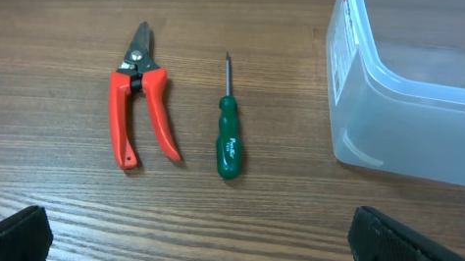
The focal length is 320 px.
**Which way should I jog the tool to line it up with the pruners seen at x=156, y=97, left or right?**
left

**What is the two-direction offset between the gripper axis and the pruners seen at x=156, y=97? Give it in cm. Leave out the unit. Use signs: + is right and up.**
[-3.8, -3.5]

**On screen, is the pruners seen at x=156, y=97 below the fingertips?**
no

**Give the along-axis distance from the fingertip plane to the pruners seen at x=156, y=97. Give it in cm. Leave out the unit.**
17.0

